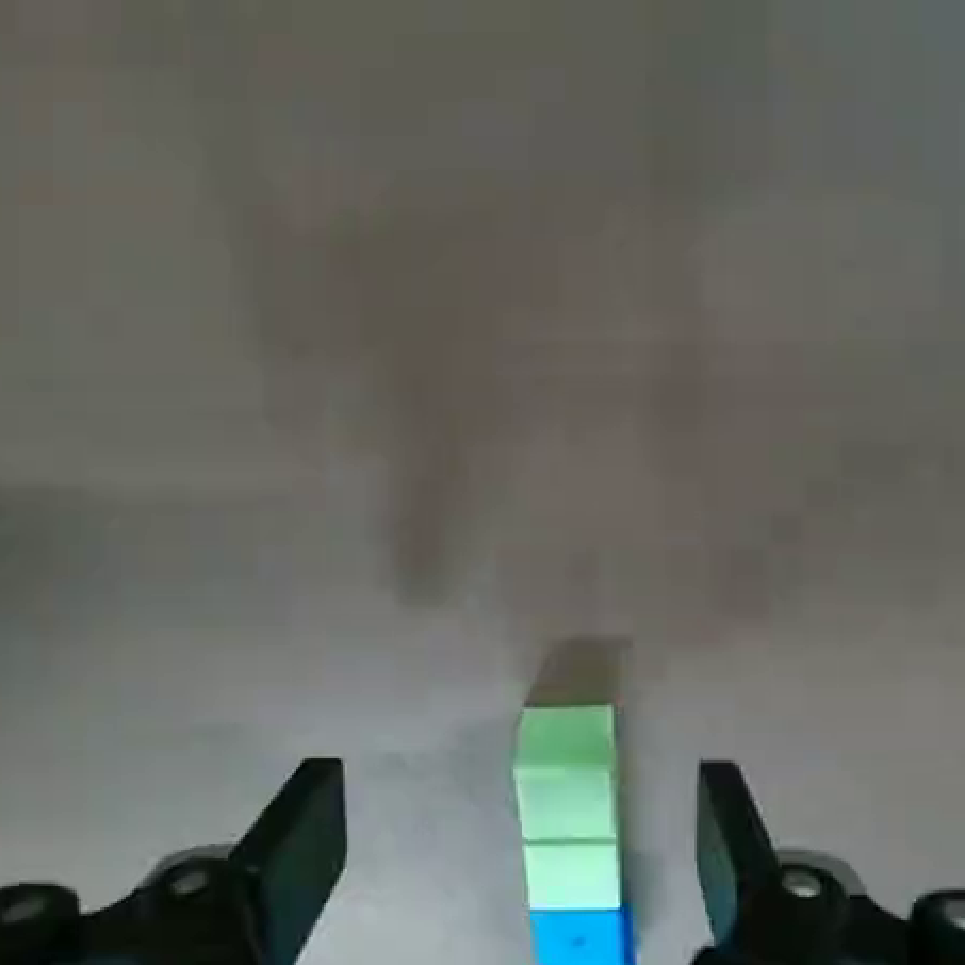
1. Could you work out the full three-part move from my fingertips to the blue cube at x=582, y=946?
1 cm right, 4 cm down and 2 cm forward.
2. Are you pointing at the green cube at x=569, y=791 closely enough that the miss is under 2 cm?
Yes.
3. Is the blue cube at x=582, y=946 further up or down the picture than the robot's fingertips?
Down.
